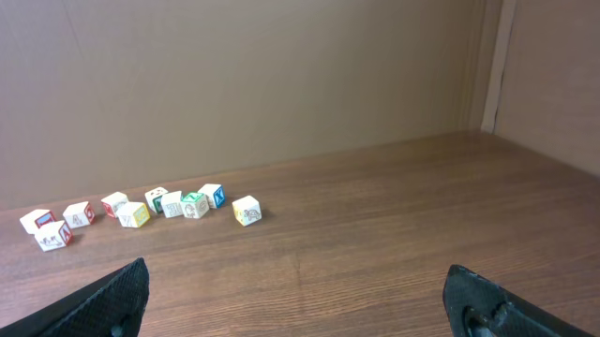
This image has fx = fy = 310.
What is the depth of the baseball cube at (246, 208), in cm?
44.1
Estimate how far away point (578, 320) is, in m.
0.263
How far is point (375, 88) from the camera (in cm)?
61.2
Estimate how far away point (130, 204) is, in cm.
48.1
